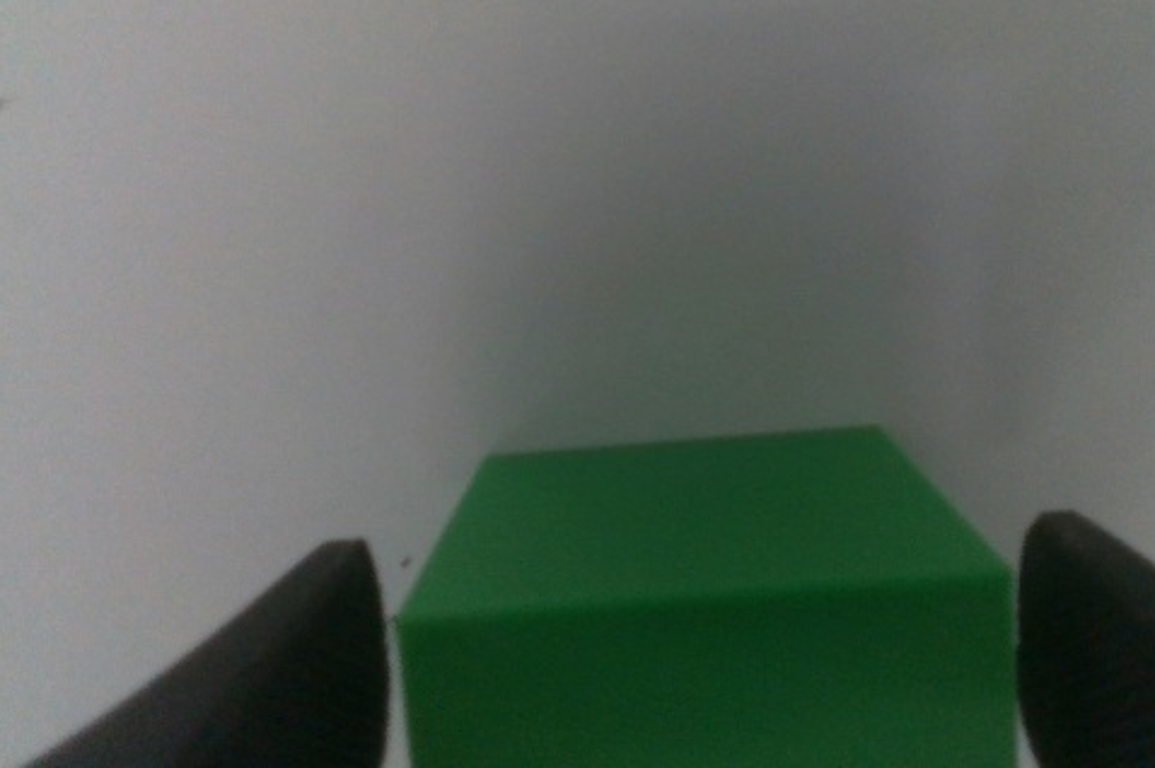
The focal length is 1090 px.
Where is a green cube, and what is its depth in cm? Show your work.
Location: (709, 602)
Edges: (409, 597), (1008, 597)
Size in the image = 1008 − 409 = 599 px
Real size ≈ 5.6 cm
Depth = focal length × real size / size in the image = 1090 × 5.6 / 599 = 10.2 cm
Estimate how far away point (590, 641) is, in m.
0.10
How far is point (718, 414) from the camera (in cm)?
14.0
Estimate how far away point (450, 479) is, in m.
0.14
